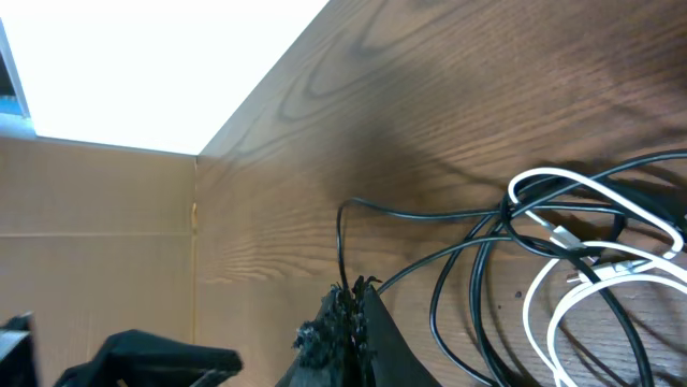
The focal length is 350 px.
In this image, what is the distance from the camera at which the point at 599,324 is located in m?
0.193

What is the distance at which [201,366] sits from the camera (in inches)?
8.76

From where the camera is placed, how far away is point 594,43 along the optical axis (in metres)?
0.205

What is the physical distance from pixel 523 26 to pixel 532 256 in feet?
0.516

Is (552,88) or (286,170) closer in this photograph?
(552,88)

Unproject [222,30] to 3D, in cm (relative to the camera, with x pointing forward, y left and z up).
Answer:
(49.2, 16.7, 22.9)

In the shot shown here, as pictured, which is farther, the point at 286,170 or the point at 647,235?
the point at 286,170

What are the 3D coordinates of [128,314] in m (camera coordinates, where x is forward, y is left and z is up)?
(0.800, 0.491, -0.284)

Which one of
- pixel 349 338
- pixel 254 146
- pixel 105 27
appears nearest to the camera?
pixel 349 338

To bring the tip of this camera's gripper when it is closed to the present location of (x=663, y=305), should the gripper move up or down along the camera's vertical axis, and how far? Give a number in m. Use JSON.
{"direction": "down", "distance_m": 0.022}

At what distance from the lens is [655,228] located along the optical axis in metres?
0.177

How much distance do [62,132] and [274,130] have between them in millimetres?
581

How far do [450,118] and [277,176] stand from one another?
32.0 centimetres

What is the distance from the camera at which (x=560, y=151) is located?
215 mm

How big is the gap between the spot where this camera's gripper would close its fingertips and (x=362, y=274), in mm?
272

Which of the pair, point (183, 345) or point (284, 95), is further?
point (284, 95)

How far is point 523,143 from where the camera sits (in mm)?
235

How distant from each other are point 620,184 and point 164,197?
0.930 m

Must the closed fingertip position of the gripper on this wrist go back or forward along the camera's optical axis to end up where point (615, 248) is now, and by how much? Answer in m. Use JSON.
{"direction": "forward", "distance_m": 0.093}

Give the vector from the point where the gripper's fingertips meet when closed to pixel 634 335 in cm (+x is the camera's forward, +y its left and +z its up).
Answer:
(8.3, -15.2, -3.9)

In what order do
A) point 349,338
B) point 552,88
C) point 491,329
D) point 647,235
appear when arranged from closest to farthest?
point 349,338
point 647,235
point 552,88
point 491,329

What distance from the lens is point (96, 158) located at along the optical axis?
2.707 feet

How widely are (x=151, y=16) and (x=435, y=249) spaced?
466mm

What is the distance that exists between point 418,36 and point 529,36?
0.109m

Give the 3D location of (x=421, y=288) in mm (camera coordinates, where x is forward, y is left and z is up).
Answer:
(297, -69, -82)

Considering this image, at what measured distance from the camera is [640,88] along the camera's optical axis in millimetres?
185

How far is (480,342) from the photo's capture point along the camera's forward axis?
24.3 cm
